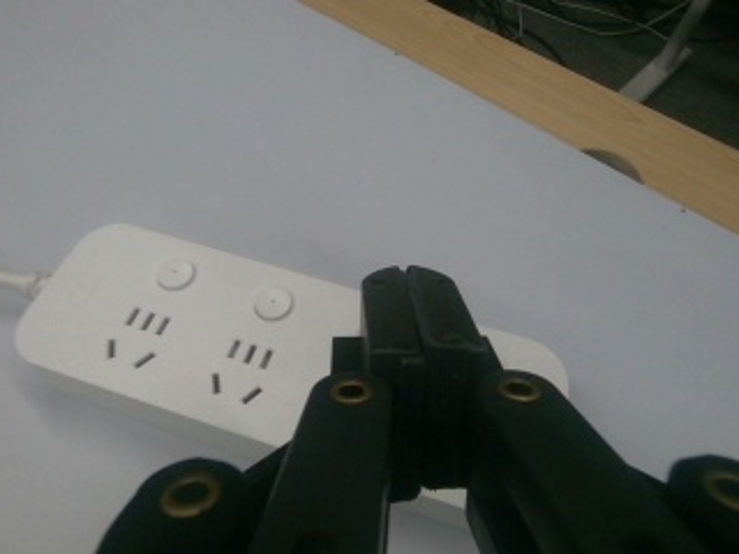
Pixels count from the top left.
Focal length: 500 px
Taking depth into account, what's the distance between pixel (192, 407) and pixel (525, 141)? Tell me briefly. ~23.2 centimetres
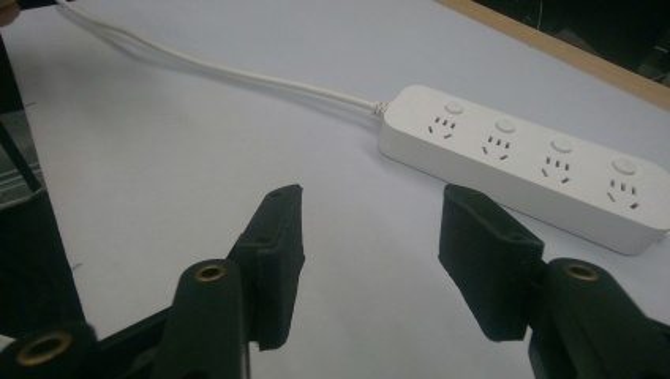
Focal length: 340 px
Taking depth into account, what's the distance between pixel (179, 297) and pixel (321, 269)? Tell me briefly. ~15.7 centimetres
